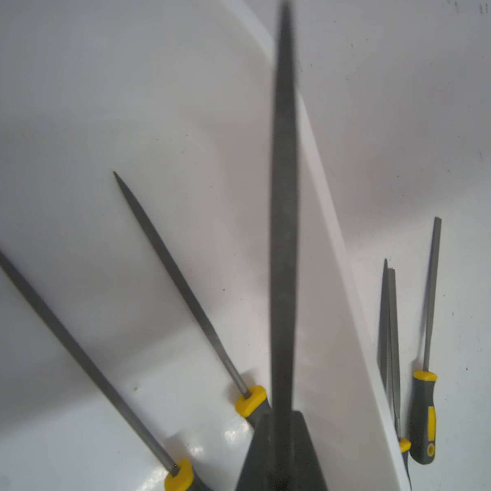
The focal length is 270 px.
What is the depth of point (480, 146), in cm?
27.0
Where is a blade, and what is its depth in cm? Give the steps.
Location: (142, 219)
Edges: (114, 171), (248, 397)
Size in pixels = √((248 - 114)² + (397 - 171)²) = 263 px
Physical size ≈ 13.0 cm
Depth = focal length · physical size / size in pixels = 270 · 13.0 / 263 = 13.3 cm
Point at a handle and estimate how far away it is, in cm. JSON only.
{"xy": [423, 410], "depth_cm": 21.5}
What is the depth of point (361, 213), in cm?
20.1
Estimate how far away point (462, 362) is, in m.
0.26
